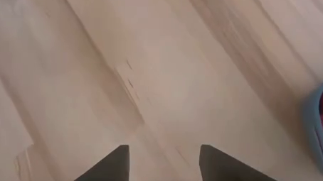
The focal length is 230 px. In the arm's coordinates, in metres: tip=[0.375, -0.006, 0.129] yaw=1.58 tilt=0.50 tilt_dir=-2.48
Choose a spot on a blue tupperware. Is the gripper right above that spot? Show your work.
Blue tupperware: at (316, 126)
Spot straight below the gripper: (198, 135)
Error right in the picture ≈ 0.088 m
Error up in the picture ≈ 0.011 m
Picture right, in the arm's axes = (cos(yaw), sin(yaw)) = (cos(1.58), sin(1.58)) = (-0.009, 1.000)
Picture up, in the arm's axes = (-sin(yaw), cos(yaw)) = (-1.000, -0.009)
Move = error right × picture right + error up × picture up = 0.088 × (-0.009, 1.000) + 0.011 × (-1.000, -0.009) = (-0.012, 0.088) m
New position = tip + move = (0.375, -0.006) + (-0.012, 0.088) = (0.363, 0.082) m
Length of the move = √((-0.012)² + 0.088²) = 0.089 m
Lined up (within 0.02 m)? 0.089 ≥ 0.02, so no
